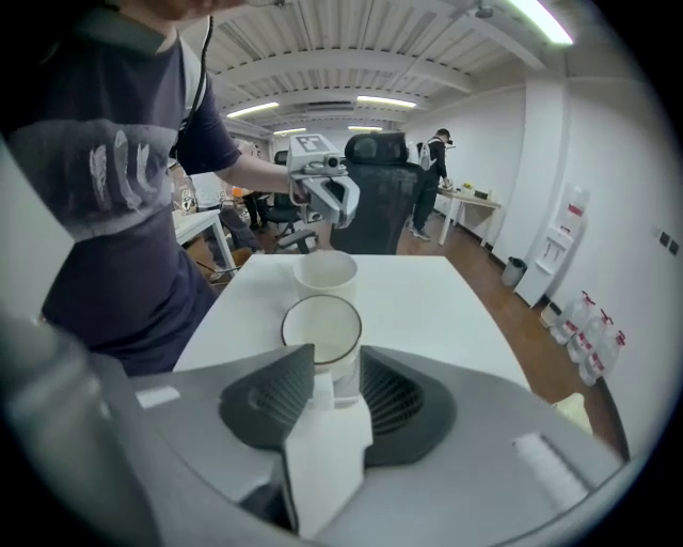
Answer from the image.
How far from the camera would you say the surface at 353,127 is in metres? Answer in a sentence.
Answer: The camera is 4.05 meters from the surface at 353,127.
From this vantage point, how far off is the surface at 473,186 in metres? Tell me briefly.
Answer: 1.94 meters from the camera.
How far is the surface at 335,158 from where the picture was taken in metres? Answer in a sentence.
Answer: The camera is 0.24 meters from the surface at 335,158.
